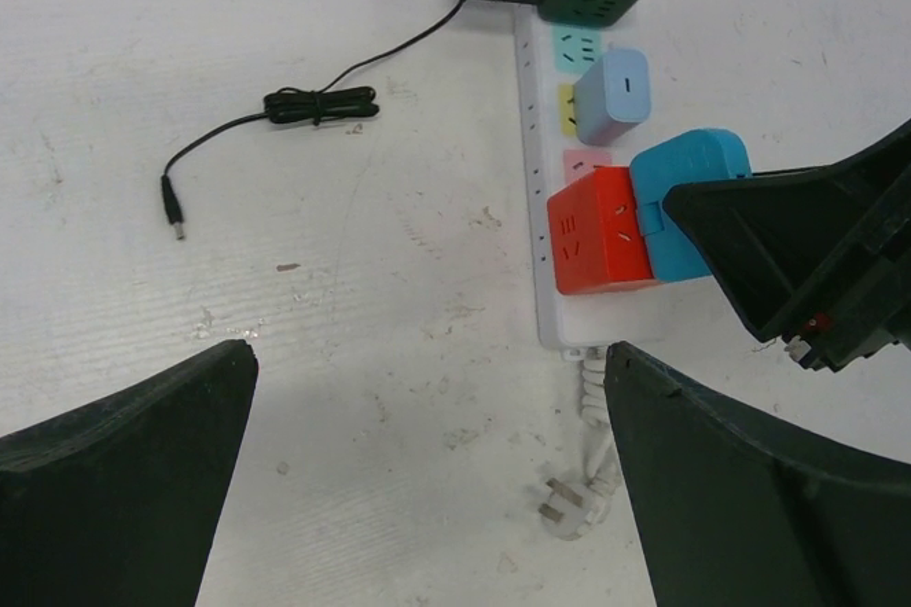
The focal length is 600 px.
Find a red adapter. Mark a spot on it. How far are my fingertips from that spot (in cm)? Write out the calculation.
Where the fingertips would meet: pixel (427, 352), depth: about 14.9 cm
Red adapter: pixel (598, 242), depth: about 29.8 cm
Forward = object depth - fingertip depth = 29.8 - 14.9 = 14.9 cm
Right of the fingertips: about 8.1 cm
Down from the fingertips: about -3.8 cm
Total distance = sqrt(forward^2 + right^2 + down^2) = sqrt(14.9^2 + 8.1^2 + (-3.8)^2) = 17.4 cm
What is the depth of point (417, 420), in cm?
34.5
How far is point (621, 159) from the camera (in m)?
0.394
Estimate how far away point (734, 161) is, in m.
0.251
